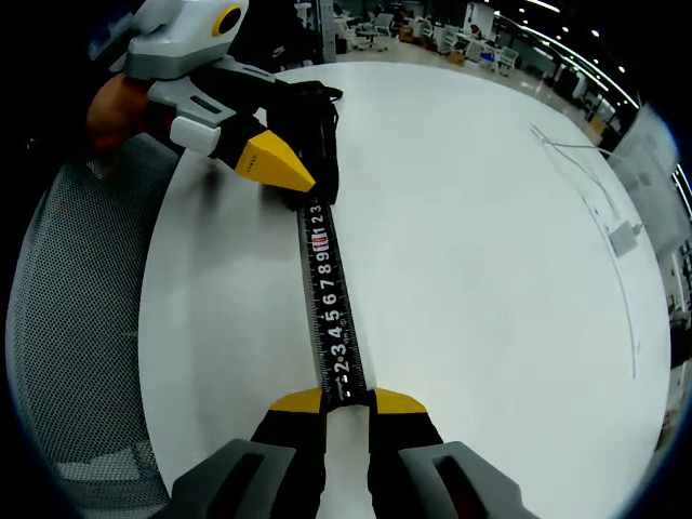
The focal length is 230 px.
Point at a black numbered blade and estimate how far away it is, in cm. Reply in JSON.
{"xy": [335, 343], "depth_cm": 11.5}
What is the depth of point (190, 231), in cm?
17.2
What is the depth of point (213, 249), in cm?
16.3
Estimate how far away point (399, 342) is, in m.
0.134
